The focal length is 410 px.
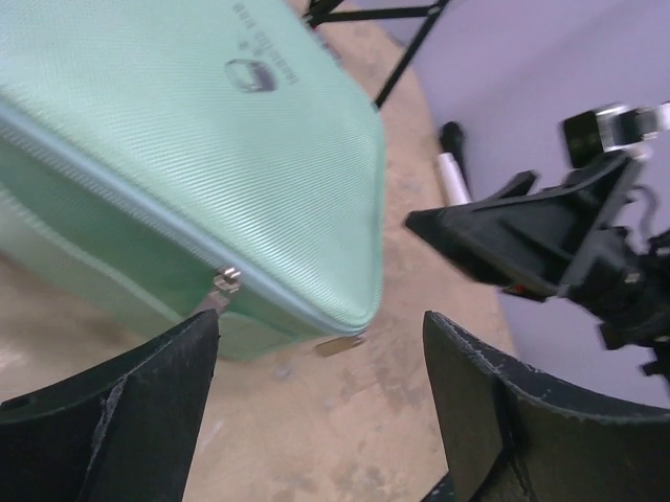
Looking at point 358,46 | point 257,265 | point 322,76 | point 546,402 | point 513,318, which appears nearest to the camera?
point 546,402

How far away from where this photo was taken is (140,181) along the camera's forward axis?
0.143m

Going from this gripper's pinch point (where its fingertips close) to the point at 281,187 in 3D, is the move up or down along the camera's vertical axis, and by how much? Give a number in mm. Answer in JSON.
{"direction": "up", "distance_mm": 57}

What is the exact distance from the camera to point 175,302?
0.629 feet

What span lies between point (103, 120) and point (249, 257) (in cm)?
7.2

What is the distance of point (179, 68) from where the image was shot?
0.174m

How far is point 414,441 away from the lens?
37.7cm

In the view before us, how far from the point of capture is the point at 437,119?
833mm

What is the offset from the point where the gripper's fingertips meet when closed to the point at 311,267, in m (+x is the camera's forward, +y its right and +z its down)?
(0.049, -0.006, -0.018)

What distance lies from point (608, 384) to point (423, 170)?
46.5 centimetres

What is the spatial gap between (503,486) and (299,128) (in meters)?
0.204

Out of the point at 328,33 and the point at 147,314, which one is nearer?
the point at 147,314

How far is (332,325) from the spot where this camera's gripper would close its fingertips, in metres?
0.054

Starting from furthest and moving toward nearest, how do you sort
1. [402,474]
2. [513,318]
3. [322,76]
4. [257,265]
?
[513,318] → [402,474] → [322,76] → [257,265]

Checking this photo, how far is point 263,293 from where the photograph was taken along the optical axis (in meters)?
0.178

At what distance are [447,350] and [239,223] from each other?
0.100m

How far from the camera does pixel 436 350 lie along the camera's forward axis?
0.418ft

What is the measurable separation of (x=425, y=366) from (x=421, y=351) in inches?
0.63

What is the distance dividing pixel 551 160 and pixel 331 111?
58.2 cm

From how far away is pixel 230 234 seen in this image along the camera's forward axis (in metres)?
0.166

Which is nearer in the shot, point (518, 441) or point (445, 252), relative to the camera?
point (518, 441)

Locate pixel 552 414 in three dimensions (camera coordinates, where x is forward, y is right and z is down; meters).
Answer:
(0.061, 0.032, 0.024)

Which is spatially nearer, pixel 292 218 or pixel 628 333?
pixel 292 218

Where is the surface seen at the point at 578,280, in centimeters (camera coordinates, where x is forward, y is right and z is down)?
(24.3, 14.2, 1.6)

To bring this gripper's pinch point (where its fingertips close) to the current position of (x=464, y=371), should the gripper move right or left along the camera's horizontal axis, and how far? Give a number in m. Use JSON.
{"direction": "right", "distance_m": 0.038}

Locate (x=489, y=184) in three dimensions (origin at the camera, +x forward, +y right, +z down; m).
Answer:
(0.772, 0.280, -0.133)

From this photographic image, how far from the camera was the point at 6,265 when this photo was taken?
182 millimetres
